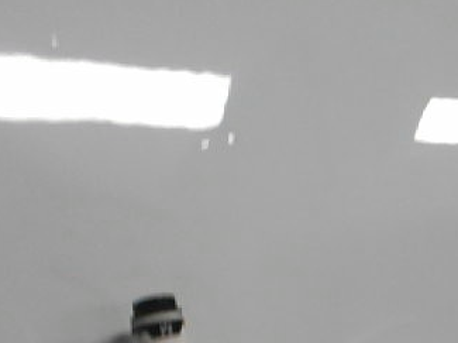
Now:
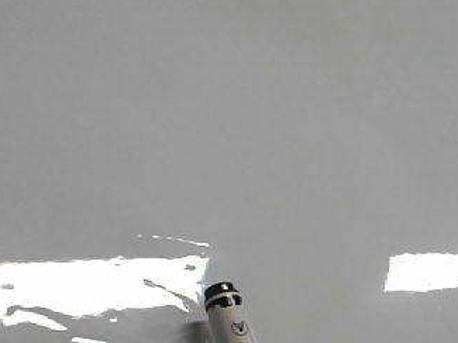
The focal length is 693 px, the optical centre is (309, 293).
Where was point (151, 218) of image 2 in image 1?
[77, 176]
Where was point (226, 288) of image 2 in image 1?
[162, 307]
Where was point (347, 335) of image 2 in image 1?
out of view
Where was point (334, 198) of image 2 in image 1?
[351, 143]
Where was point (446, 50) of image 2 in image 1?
out of view
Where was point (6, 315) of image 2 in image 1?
out of view
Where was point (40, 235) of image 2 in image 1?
out of view
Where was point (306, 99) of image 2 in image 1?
out of view
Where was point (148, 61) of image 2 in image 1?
out of view
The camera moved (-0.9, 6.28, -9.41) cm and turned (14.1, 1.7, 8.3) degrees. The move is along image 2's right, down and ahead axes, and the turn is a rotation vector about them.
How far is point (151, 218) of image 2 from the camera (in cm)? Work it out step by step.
Match in image 1: (77, 176)
Lens distortion: small
With the camera's turn undone = (77, 176) rotated by (-14.1, -1.7, -8.3) degrees = (53, 383)
Disparity in y = 383 − 218 = 165 px
Pixels from centre = 383 − 293 = 90 px
Depth = (focal length × move down − pixels from centre × move ahead) ÷ disparity = (693 × 6.28 − 90 × (-9.41)) ÷ 165 = (4352.04 − (-846.9)) ÷ 165 = 5198.94 ÷ 165 = 31.5 cm
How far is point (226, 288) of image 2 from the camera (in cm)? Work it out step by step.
Match in image 1: (162, 307)
Lens distortion: small
With the camera's turn undone = (162, 307) rotated by (-14.1, -1.7, -8.3) degrees = (150, 506)
Disparity in y = 506 − 288 = 218 px
Pixels from centre = 506 − 293 = 213 px
Depth = (focal length × move down − pixels from centre × move ahead) ÷ disparity = (693 × 6.28 − 213 × (-9.41)) ÷ 218 = (4352.04 − (-2004.33)) ÷ 218 = 6356.37 ÷ 218 = 29.2 cm
